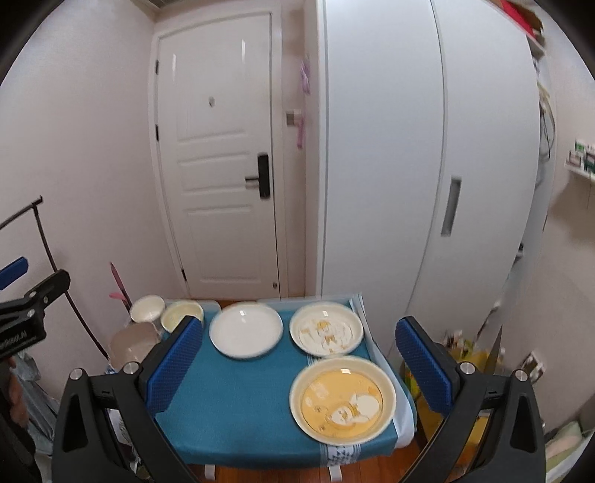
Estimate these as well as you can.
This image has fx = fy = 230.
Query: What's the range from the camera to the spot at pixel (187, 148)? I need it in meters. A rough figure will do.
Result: Looks like 1.21 meters.
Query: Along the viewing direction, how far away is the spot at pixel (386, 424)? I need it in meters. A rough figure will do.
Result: Roughly 0.31 meters.
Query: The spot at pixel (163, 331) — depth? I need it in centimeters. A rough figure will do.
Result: 54 centimeters, roughly.
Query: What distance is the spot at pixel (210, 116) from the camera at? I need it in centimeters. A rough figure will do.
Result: Depth: 113 centimeters.
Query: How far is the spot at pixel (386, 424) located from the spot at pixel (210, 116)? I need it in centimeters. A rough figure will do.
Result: About 156 centimeters apart.
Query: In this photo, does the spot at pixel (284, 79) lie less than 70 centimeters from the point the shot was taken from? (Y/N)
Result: N
